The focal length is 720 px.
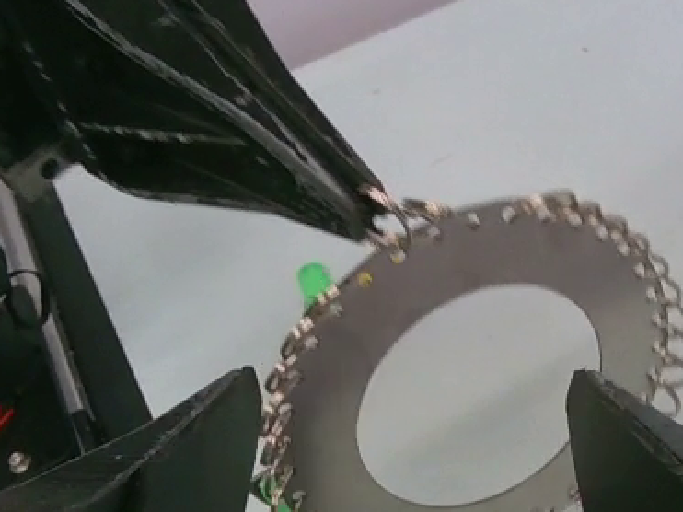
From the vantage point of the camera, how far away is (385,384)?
491mm

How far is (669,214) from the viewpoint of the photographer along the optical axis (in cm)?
54.6

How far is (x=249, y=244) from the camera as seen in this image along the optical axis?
625mm

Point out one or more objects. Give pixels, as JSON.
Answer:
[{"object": "keyring", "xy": [457, 258]}]

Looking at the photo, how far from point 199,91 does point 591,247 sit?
0.111 metres

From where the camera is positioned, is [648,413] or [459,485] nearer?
[648,413]

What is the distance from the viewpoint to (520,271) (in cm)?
20.0

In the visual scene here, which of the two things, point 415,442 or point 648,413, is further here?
point 415,442

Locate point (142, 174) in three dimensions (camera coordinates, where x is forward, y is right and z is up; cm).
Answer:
(21.1, -5.5, 2.3)

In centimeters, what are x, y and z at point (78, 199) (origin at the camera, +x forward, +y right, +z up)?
(72.4, -25.0, 5.2)

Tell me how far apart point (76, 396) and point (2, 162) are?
1.229 feet

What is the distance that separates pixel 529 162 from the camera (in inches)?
24.48

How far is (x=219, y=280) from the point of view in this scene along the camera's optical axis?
601 millimetres

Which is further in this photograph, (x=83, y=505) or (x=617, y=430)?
(x=617, y=430)

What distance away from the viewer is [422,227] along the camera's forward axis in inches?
7.35

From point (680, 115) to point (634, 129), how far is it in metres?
0.046

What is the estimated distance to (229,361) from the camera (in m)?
0.537

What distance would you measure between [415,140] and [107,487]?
24.18 inches
